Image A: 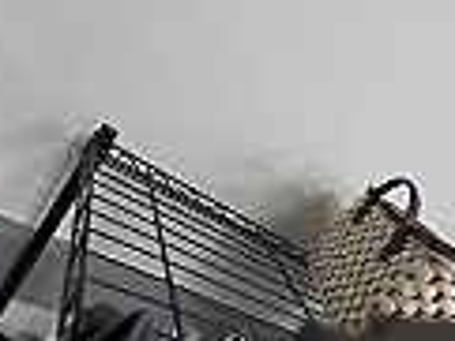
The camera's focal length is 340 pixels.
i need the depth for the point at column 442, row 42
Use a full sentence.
From the lens, the point at column 442, row 42 is about 62.7 centimeters away.
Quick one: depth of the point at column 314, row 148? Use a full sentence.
From the viewpoint of this photo, the point at column 314, row 148 is 65.8 centimeters away.
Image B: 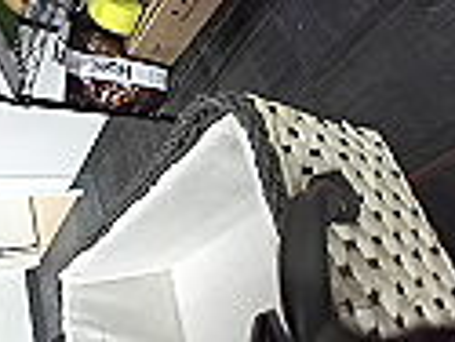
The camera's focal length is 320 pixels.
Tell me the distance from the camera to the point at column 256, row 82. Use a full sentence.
The picture puts the point at column 256, row 82 at a depth of 99.8 centimeters.
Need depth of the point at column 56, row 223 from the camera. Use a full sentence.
The camera depth at the point at column 56, row 223 is 263.7 centimeters.
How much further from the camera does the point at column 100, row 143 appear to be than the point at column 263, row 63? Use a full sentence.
From the camera, the point at column 100, row 143 is more distant than the point at column 263, row 63 by 78.7 centimeters.
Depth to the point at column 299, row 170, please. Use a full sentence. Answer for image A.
From the lens, the point at column 299, row 170 is about 67.2 centimeters away.
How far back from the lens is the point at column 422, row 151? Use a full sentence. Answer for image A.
The distance from the camera to the point at column 422, row 151 comes out to 73.3 centimeters.
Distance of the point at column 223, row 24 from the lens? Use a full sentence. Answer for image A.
The depth of the point at column 223, row 24 is 50.4 centimeters.
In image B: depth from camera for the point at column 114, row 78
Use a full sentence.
The distance from the camera to the point at column 114, row 78 comes out to 90.1 centimeters.
